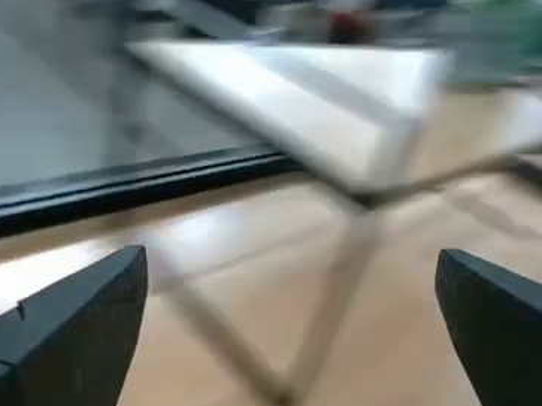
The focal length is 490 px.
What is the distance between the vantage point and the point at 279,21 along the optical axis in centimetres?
417.3

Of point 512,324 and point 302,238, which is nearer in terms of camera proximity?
point 512,324

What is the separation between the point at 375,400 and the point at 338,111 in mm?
183

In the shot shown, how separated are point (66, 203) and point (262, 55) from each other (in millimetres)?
191

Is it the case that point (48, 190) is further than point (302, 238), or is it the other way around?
point (302, 238)

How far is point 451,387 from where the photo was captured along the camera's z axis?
0.336 metres

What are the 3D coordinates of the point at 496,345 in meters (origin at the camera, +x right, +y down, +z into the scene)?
(0.040, 0.025, 0.086)

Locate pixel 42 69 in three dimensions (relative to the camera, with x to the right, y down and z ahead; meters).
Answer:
(-1.323, -0.773, 2.727)

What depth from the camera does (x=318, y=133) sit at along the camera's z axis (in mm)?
265

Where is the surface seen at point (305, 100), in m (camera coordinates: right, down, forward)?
(0.021, -0.065, 0.305)

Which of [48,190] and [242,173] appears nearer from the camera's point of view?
[48,190]

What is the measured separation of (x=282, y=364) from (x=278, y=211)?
0.188m

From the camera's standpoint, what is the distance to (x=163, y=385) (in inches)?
10.95

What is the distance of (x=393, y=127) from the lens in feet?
0.966

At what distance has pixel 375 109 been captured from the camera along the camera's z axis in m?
0.317

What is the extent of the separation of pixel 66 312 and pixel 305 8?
14.481 ft

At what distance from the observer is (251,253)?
40.7cm

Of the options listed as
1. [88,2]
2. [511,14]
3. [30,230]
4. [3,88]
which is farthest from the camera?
[88,2]

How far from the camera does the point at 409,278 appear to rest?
1.418 ft

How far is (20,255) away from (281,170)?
0.292 meters

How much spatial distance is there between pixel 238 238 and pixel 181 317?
0.356ft

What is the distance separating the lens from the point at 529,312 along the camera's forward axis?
78mm

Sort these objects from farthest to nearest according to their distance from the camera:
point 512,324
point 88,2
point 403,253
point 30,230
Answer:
point 88,2 → point 403,253 → point 30,230 → point 512,324
